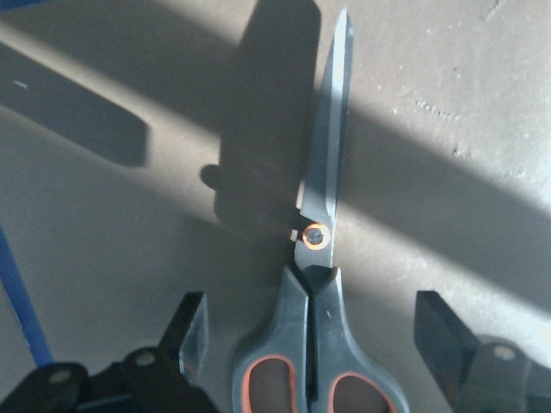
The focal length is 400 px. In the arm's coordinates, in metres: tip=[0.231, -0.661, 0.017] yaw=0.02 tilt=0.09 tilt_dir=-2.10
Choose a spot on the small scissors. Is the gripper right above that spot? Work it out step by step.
Small scissors: at (318, 284)
Spot straight below the gripper: (311, 302)
Offset right in the picture ≈ 0.003 m
Offset up in the picture ≈ 0.006 m
Picture right, in the arm's axes = (cos(yaw), sin(yaw)) = (cos(0.02), sin(0.02)) = (1.000, 0.020)
Picture up, in the arm's axes = (-sin(yaw), cos(yaw)) = (-0.020, 1.000)
Move = offset right × picture right + offset up × picture up = 0.003 × (1.000, 0.020) + 0.006 × (-0.020, 1.000) = (0.003, 0.006) m
Target = tip + move = (0.231, -0.661) + (0.003, 0.006) = (0.234, -0.655) m
Distance to move = √(0.003² + 0.006²) = 0.007 m
Lined up (within 0.02 m)? 0.007 < 0.02, so yes
